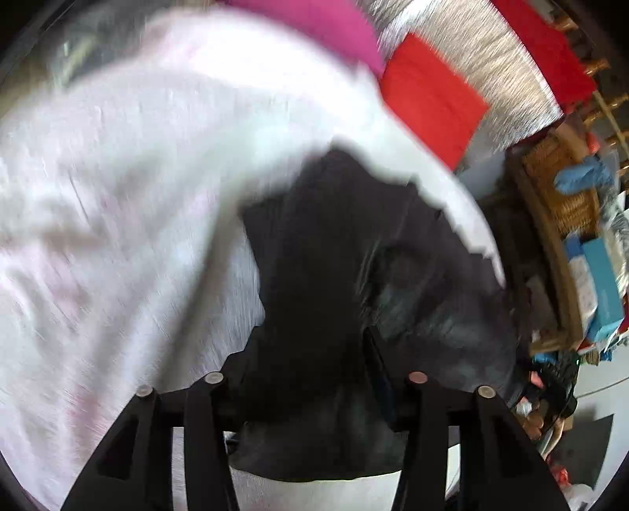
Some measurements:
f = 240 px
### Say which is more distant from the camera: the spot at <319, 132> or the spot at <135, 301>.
The spot at <319, 132>.

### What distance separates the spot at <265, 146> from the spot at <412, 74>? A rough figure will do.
0.62m.

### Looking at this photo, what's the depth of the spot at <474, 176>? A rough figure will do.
0.88m.

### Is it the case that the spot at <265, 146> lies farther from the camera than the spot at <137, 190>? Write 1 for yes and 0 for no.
1

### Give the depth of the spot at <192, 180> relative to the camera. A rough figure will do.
0.15m.

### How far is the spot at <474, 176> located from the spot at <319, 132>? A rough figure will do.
1.00m.

